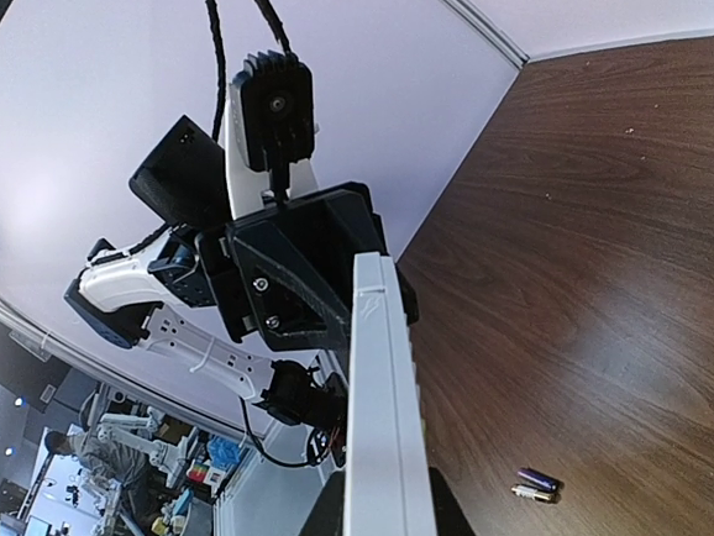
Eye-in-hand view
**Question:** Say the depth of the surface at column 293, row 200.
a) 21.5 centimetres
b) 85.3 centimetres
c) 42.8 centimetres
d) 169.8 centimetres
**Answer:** a

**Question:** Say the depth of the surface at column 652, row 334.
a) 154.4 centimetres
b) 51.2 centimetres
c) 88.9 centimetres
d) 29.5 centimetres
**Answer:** d

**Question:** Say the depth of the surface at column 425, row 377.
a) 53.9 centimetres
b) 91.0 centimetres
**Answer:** a

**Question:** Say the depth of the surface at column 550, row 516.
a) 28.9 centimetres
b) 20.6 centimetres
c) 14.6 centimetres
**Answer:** a

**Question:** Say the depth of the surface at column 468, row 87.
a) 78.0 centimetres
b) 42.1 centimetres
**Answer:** a

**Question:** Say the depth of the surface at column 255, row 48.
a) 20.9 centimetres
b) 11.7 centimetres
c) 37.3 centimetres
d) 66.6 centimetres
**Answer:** d

